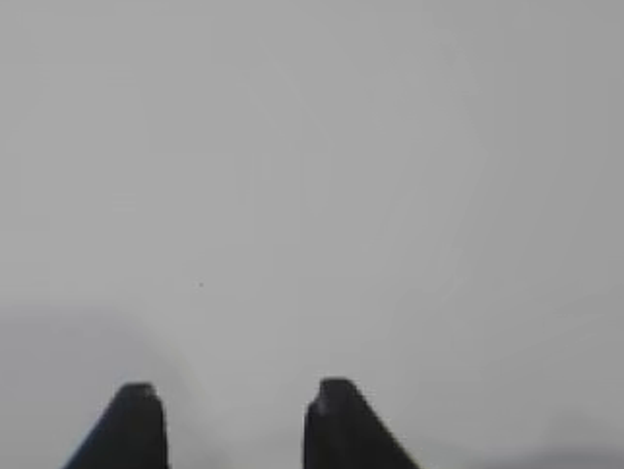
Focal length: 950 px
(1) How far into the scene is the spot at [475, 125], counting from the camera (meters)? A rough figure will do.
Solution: Approximately 0.37 m.
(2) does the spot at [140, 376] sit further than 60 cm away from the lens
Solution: No.
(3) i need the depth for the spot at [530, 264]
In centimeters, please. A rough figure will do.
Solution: Approximately 32 cm.
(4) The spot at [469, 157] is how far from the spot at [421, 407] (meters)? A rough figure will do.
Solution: Approximately 0.11 m.
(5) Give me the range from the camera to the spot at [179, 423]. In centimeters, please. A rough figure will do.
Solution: Approximately 27 cm.
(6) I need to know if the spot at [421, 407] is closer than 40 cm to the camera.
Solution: Yes.
